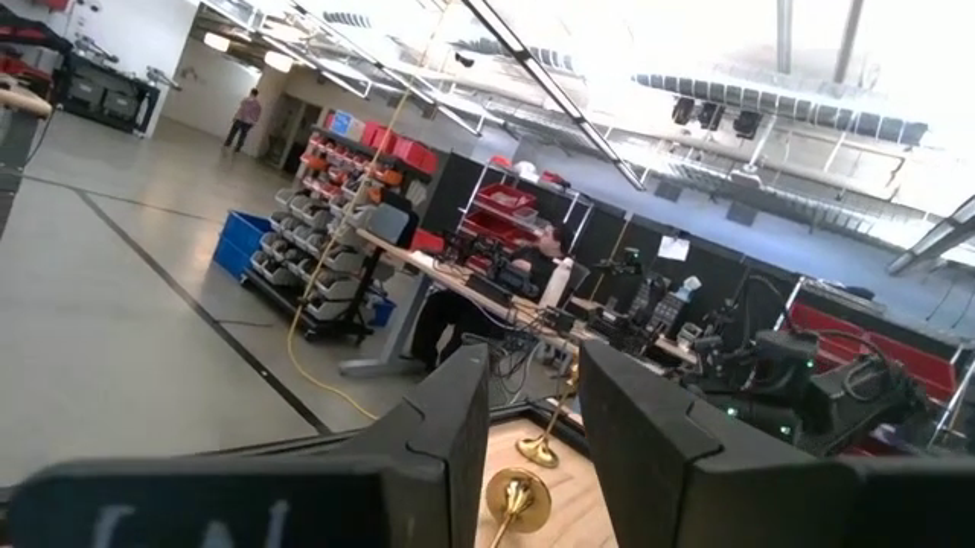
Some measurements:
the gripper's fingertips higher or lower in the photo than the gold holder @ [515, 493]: higher
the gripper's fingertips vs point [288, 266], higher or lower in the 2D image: lower
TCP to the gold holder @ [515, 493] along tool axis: 0.292 m
